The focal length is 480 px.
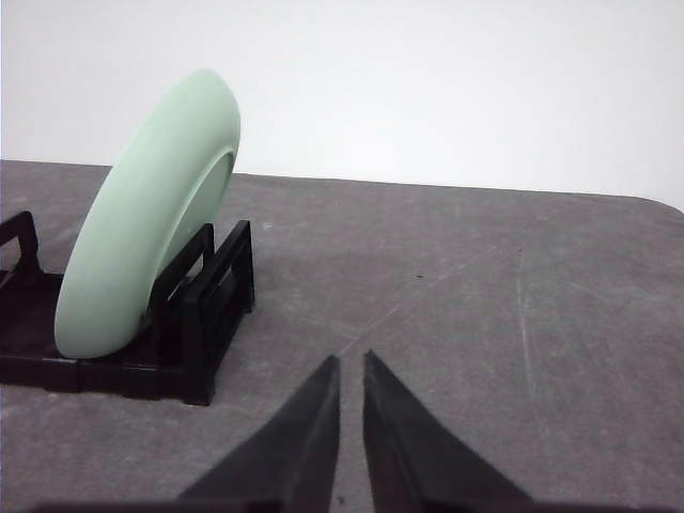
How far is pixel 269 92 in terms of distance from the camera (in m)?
0.685

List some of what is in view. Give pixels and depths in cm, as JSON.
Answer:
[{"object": "green plate", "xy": [145, 257], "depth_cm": 24.6}]

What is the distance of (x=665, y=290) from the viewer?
0.468 meters

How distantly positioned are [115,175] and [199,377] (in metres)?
0.136

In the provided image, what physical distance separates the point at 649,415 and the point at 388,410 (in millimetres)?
299

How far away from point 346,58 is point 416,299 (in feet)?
1.282

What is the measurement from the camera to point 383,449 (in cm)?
9.0

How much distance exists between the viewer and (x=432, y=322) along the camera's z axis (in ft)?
1.311

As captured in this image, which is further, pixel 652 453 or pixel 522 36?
pixel 522 36

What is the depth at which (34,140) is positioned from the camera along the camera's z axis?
733mm

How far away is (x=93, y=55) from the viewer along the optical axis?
676 mm

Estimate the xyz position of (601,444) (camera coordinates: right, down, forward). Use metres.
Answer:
(0.150, 0.114, 0.292)

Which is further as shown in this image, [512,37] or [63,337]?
[512,37]

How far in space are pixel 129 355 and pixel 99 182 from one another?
0.447 meters

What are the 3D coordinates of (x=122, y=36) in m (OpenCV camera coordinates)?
(-0.313, -0.299, 0.664)

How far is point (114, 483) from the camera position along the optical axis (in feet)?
0.827

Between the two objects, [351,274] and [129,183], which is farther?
[351,274]

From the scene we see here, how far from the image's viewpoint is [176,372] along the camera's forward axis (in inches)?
11.90
